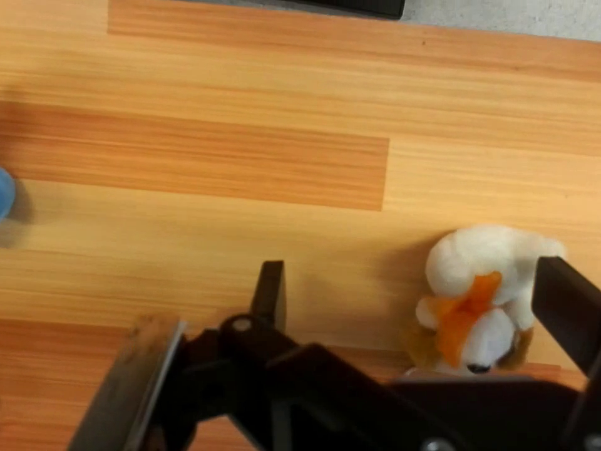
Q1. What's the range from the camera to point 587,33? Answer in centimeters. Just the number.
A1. 73.0

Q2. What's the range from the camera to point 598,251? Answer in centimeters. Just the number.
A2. 19.3

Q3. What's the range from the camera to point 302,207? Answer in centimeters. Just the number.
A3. 20.0

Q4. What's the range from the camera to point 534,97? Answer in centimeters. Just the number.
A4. 18.8

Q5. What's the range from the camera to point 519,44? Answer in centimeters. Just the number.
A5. 18.6

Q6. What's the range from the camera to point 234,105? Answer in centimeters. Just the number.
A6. 19.7

